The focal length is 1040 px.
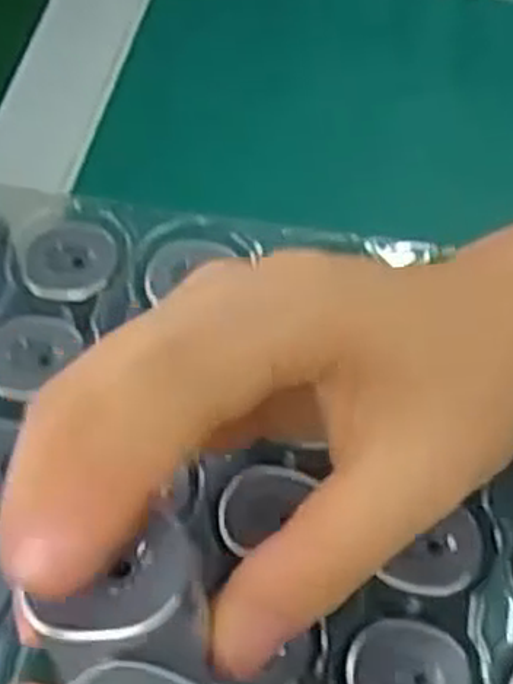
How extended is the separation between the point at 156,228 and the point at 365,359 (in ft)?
0.453

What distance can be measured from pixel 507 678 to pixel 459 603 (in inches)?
0.85

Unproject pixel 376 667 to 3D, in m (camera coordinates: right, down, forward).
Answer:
(0.030, 0.080, 0.253)

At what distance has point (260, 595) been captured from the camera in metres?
0.188

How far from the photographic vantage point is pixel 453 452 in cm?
21.1

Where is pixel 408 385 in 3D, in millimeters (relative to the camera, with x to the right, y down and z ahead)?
(30, 9, 207)

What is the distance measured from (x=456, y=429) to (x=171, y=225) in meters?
0.140

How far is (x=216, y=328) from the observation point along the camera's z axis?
0.193 meters

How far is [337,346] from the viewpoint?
198mm

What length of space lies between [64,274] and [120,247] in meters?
0.019

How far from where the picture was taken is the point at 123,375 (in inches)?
7.45

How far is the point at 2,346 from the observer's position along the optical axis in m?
0.306

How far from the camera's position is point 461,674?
253 millimetres

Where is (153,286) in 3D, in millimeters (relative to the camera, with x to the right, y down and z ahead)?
(-31, -17, 317)

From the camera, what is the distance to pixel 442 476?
208 millimetres

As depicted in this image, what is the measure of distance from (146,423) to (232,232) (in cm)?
16.2

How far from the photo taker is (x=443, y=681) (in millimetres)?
253
